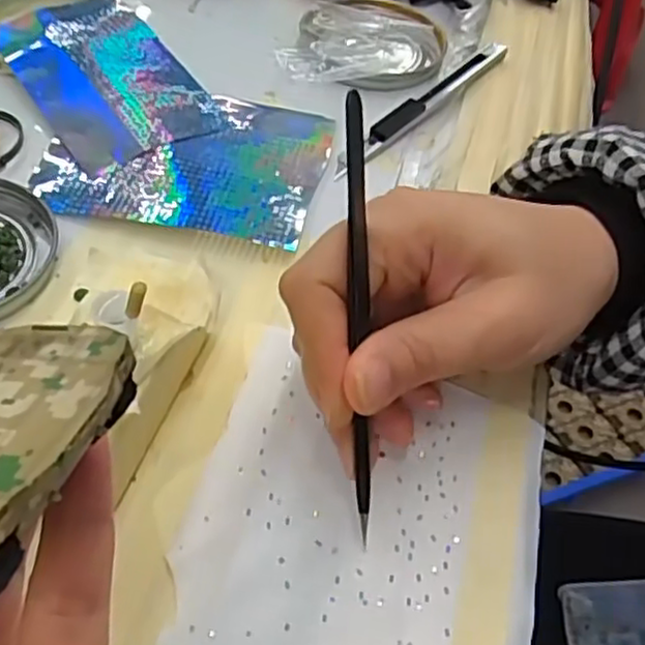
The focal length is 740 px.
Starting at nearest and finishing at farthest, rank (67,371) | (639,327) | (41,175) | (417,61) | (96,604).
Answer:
1. (67,371)
2. (96,604)
3. (639,327)
4. (41,175)
5. (417,61)

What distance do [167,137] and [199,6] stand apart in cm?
13.6

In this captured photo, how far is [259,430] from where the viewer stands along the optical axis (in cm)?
25.2

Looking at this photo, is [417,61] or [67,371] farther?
[417,61]

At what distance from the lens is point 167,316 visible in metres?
0.236

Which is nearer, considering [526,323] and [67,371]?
[67,371]

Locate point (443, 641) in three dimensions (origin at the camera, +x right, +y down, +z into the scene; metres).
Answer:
(0.034, 0.092, 0.214)

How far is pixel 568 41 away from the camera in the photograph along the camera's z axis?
43.4cm

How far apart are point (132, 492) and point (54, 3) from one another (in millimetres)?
293

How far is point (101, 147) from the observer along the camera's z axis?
327 millimetres

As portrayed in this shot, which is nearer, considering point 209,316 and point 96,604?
point 96,604

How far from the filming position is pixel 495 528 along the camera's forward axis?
241 mm

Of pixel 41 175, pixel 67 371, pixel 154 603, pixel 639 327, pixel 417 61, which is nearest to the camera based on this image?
pixel 67 371

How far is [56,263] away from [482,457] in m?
0.178

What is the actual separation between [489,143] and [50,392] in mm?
293

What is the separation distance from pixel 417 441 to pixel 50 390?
0.164 meters

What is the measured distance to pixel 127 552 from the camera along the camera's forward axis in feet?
0.707

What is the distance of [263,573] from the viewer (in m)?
0.220

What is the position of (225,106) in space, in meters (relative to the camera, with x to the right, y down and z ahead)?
(-0.049, -0.107, 0.364)

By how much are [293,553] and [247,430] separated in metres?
0.046

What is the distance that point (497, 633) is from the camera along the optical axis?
22.0 centimetres

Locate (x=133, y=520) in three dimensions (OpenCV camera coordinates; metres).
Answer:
(-0.059, 0.061, 0.223)

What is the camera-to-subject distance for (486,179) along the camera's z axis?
1.133ft
